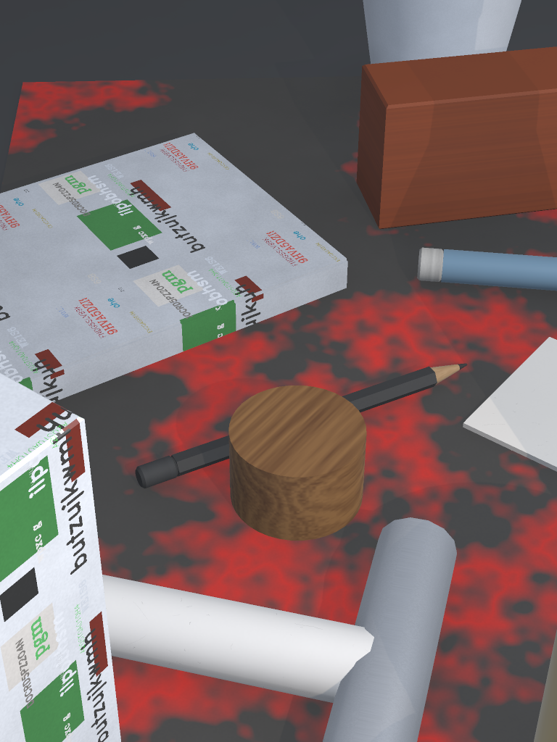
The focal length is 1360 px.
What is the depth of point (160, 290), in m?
0.571
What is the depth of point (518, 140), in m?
0.620
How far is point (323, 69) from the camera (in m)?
0.765
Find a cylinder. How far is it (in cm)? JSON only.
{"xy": [296, 461], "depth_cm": 46.8}
